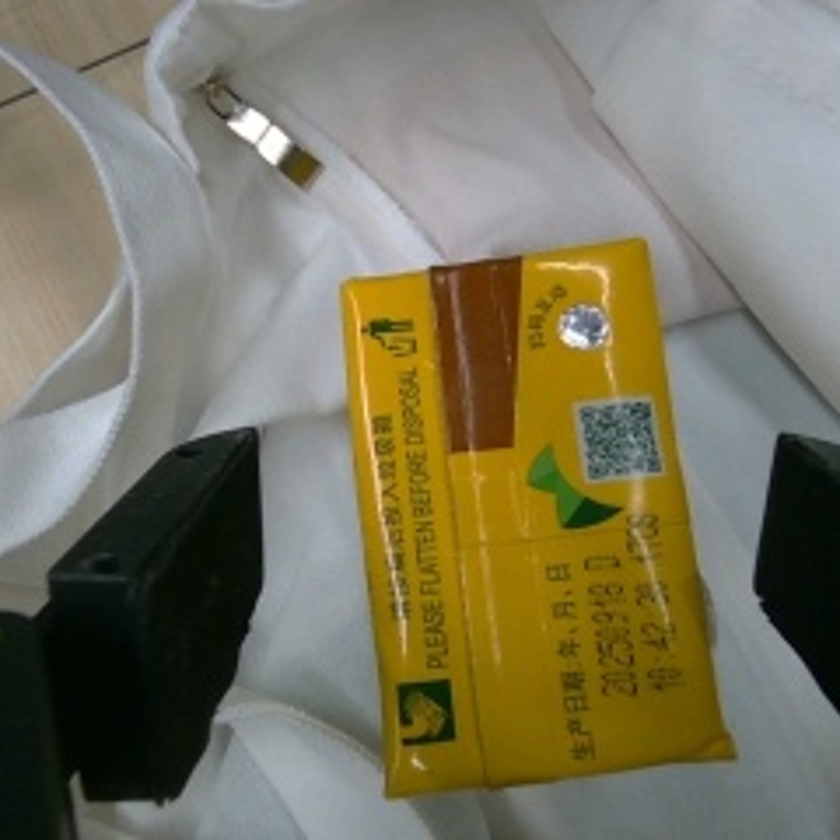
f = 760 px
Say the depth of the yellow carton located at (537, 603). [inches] 3.4 inches
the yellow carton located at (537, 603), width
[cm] 3.8 centimeters
